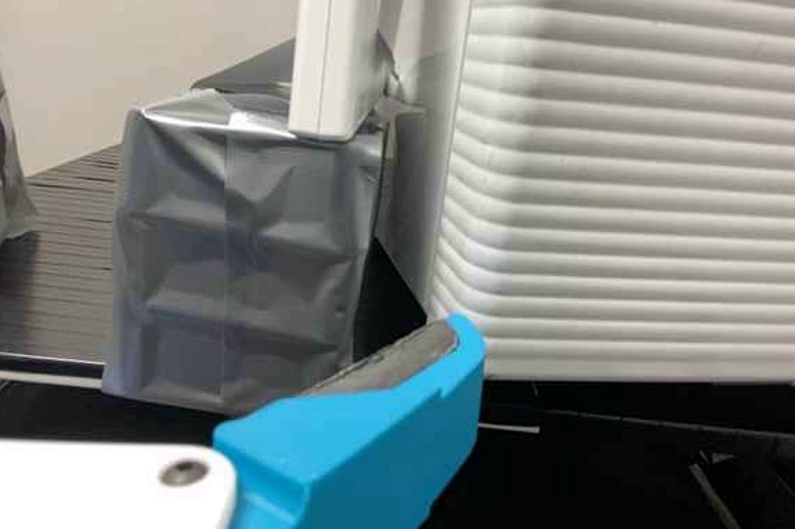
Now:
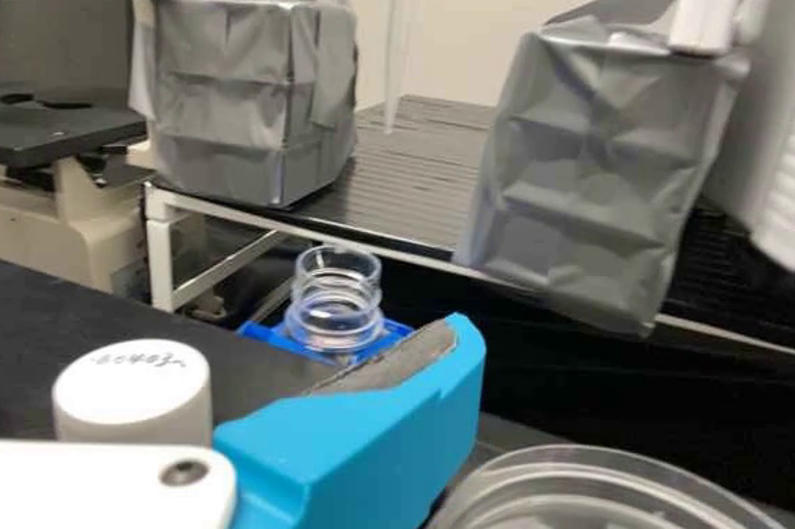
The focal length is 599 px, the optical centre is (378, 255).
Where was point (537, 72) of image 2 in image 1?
[152, 159]
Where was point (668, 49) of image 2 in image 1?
[293, 133]
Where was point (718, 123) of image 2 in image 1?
[363, 213]
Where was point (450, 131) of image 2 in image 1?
hidden
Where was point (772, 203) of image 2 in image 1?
[435, 291]
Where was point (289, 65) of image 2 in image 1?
out of view
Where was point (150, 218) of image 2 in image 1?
out of view
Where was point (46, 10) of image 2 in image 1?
out of view
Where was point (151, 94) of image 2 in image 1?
out of view
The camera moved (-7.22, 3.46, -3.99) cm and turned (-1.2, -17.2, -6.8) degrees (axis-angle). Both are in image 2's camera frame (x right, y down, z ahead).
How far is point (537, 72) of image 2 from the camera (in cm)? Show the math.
Same point in image 1: (152, 159)
Lens distortion: small
With the camera's turn undone = (152, 159) rotated by (1.2, 17.2, 6.8) degrees = (353, 138)
Disparity in x = 353 - 537 = -184 px
Pixels from centre = 353 - 378 = -25 px
Depth = (focal length · move right - pixels from centre · move ahead) / disparity = (599 · (-7.22) - (-25) · (-3.99)) / (-184) = (-4324.78 - 99.75) / (-184) = -4424.53 / (-184) = 24.0 cm
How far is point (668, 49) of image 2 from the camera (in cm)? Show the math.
Same point in image 1: (293, 133)
Lens distortion: small
With the camera's turn undone = (293, 133) rotated by (1.2, 17.2, 6.8) degrees = (490, 120)
Disparity in x = 490 - 668 = -178 px
Pixels from centre = 490 - 378 = 112 px
Depth = (focal length · move right - pixels from centre · move ahead) / disparity = (599 · (-7.22) - 112 · (-3.99)) / (-178) = (-4324.78 - (-446.88)) / (-178) = -3877.9 / (-178) = 21.8 cm
